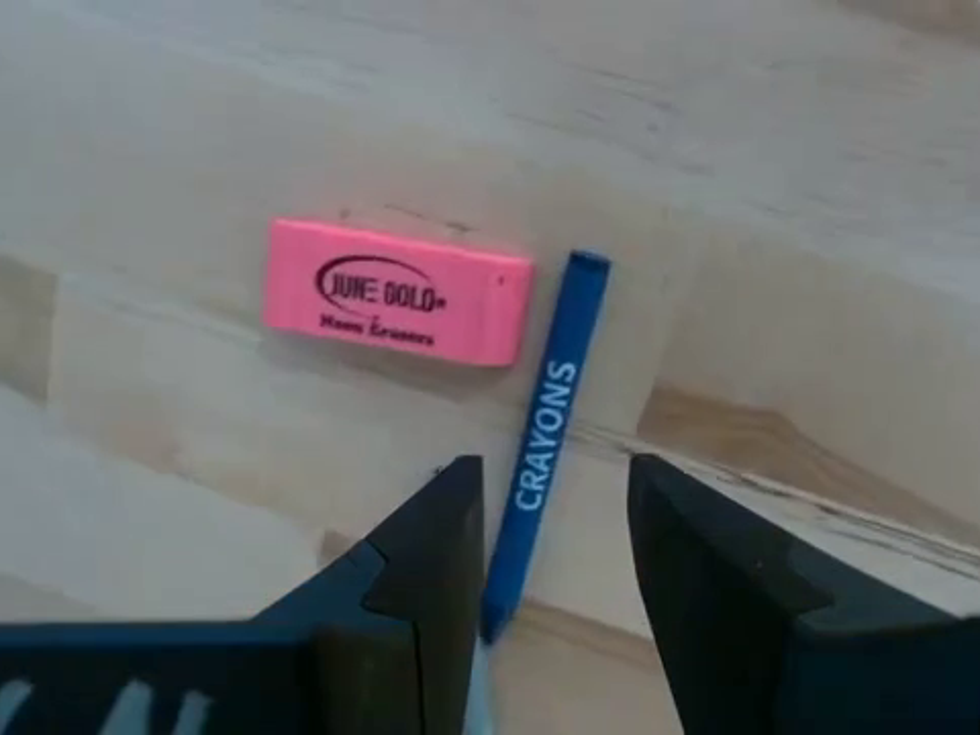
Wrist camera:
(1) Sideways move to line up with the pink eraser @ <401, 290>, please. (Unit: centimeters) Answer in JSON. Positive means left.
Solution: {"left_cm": 2.9}
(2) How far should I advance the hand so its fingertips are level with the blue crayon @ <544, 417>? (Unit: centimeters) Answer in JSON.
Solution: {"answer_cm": 2.0}
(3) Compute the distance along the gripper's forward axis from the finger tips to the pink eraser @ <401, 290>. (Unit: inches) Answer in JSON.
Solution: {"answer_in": 1.1}
